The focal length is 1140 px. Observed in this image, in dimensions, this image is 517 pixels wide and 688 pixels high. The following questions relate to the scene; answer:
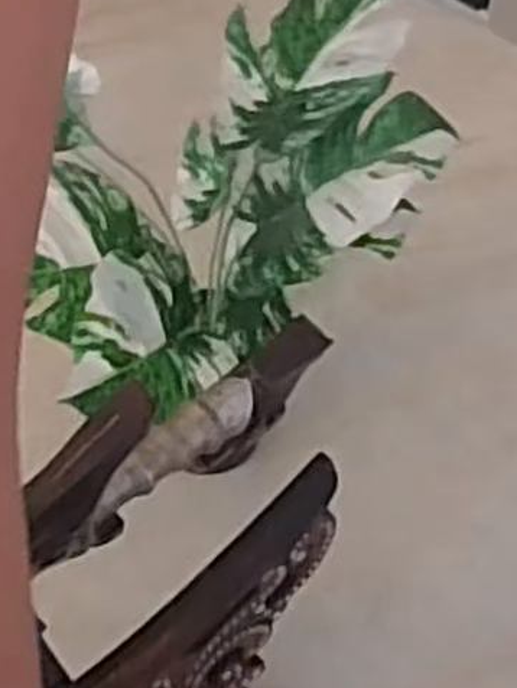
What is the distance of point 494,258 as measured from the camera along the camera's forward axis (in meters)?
1.032

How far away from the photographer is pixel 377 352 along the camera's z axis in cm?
97.6

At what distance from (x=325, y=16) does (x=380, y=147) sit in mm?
102

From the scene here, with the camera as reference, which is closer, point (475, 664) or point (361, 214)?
point (361, 214)

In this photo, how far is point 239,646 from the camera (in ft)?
2.206

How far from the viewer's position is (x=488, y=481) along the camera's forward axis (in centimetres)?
87.0

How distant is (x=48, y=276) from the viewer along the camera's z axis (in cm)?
67.0

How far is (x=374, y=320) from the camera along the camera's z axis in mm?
1001

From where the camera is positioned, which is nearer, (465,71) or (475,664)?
(475,664)

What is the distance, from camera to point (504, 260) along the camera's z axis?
3.371ft

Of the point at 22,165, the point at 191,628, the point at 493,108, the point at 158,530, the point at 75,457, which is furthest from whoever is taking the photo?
the point at 493,108

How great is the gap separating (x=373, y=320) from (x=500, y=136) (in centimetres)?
27.0

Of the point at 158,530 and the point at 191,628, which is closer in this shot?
the point at 191,628

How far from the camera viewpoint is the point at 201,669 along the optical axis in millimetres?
664

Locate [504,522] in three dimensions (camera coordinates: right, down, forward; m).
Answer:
(0.183, 0.133, 0.845)

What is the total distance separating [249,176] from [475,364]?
307 mm

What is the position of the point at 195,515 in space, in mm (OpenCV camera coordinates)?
(-48, 131, 869)

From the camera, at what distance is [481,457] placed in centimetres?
88.6

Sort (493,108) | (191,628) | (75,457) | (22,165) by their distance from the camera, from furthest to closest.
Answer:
(493,108) > (191,628) > (75,457) > (22,165)

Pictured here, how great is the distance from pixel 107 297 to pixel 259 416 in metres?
0.113

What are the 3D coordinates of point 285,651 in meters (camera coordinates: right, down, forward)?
(0.019, 0.213, 0.789)

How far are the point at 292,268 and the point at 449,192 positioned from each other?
1.456 ft

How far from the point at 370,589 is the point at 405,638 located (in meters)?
0.042
